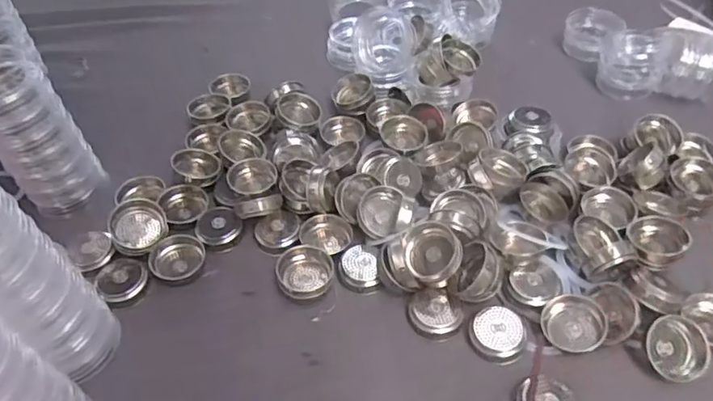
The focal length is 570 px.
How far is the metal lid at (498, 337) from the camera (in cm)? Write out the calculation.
Opposite edges: (468, 334), (527, 334)
Real size ≈ 4.4 cm
Size in pixels = 527 - 468 = 59 px
Distance = focal length · real size / size in pixels = 570 · 4.4 / 59 = 42.5 cm
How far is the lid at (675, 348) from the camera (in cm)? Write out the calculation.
Opposite edges: (677, 314), (677, 382)
Real size ≈ 4.9 cm
Size in pixels = 382 - 314 = 68 px
Distance = focal length · real size / size in pixels = 570 · 4.9 / 68 = 41.1 cm
